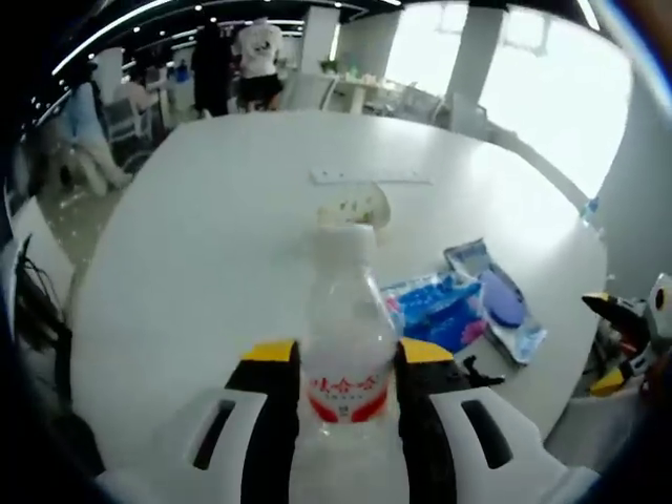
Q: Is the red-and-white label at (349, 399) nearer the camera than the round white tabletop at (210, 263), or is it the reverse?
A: the red-and-white label
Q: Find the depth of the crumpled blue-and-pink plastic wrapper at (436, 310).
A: approx. 209 mm
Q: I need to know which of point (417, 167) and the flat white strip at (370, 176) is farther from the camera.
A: point (417, 167)
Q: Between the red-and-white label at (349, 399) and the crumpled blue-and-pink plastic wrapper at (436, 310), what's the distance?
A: approx. 149 mm
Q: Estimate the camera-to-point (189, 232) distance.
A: approx. 273 mm
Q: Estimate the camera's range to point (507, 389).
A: approx. 179 mm
